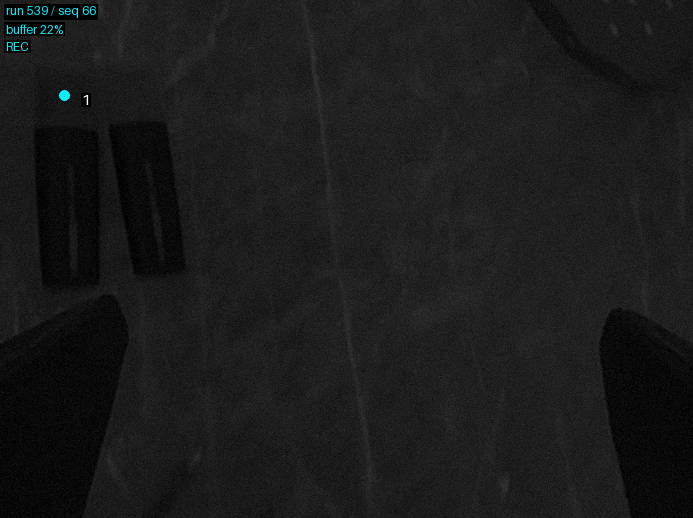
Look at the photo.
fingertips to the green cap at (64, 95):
278 millimeters
